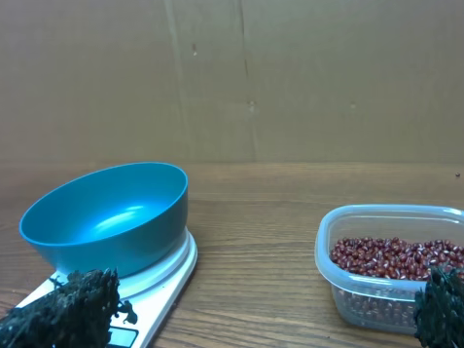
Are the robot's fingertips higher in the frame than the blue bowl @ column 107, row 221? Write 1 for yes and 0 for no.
0

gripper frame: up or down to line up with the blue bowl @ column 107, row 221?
down

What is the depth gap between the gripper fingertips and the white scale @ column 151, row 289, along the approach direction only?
roughly 16.6 cm

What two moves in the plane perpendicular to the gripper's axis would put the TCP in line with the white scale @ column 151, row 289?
left by 12.3 cm, down by 16.8 cm

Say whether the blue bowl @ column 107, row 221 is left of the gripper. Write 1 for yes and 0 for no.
1

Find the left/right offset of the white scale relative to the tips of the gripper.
left by 12.3 cm

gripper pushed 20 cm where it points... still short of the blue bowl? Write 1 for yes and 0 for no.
1

